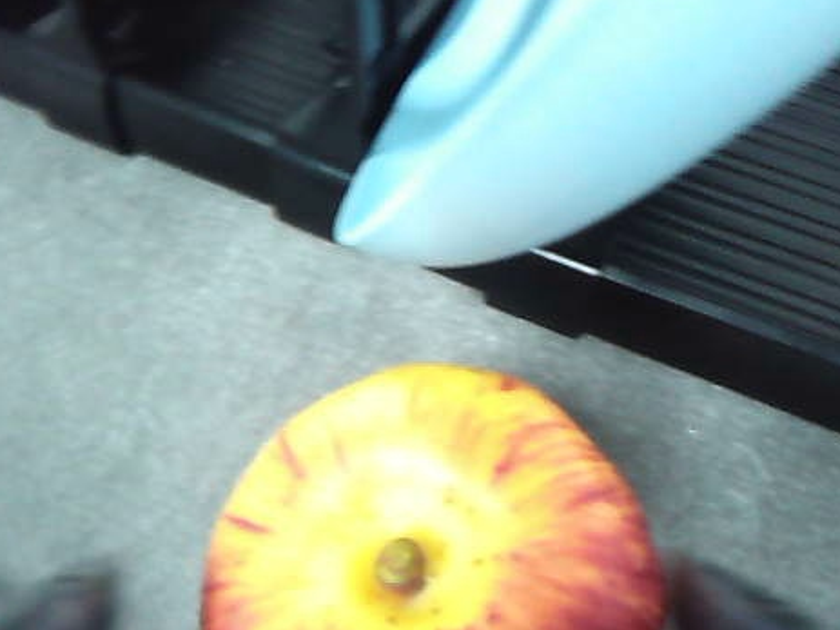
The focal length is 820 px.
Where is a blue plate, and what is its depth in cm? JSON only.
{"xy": [603, 109], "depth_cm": 7.5}
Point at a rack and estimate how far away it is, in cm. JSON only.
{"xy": [784, 271], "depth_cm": 18.2}
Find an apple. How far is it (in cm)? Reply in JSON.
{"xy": [430, 590], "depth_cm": 10.9}
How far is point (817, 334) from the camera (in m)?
0.176
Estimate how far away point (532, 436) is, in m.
0.111
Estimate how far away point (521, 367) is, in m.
0.185
